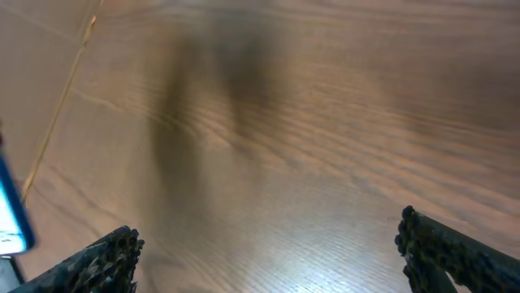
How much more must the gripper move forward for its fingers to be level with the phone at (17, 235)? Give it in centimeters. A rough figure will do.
The phone at (17, 235): 5 cm.
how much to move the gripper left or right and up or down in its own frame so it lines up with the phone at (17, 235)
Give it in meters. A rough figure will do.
It's 0.14 m to the left and 0.04 m down in the gripper's frame.
